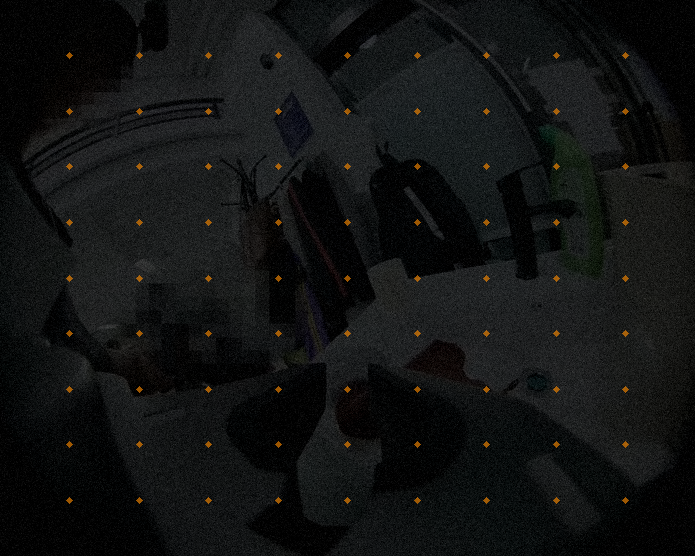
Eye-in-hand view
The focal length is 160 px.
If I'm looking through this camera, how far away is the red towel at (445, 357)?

around 27.7 centimetres

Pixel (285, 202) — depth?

around 76.8 centimetres

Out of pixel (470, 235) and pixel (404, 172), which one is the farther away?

pixel (404, 172)

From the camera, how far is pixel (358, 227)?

around 62.7 centimetres

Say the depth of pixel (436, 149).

around 77.0 centimetres

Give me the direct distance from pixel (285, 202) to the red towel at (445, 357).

around 90.4 centimetres

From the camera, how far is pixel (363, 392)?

around 16.3 centimetres

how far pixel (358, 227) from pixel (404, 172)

around 28.4 centimetres

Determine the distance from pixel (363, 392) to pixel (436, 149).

around 123.5 centimetres

